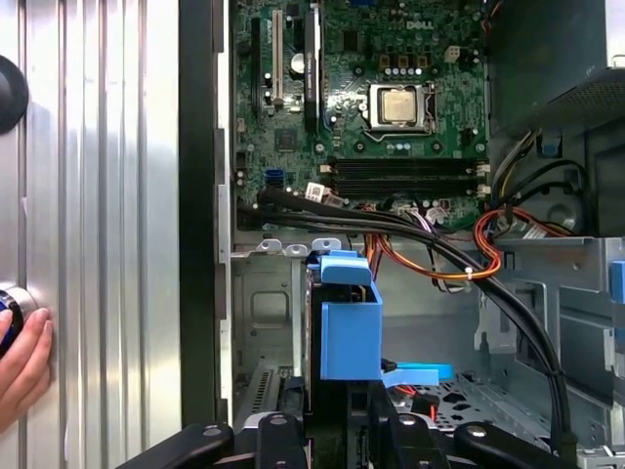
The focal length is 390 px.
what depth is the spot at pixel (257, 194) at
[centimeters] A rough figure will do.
35 cm
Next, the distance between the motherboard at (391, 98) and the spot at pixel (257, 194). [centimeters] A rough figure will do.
16 cm
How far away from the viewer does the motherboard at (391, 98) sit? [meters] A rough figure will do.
0.37 m
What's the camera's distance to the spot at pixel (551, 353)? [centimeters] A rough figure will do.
26 cm
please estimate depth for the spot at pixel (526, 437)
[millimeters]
256 mm
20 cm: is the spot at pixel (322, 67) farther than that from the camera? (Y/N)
Y
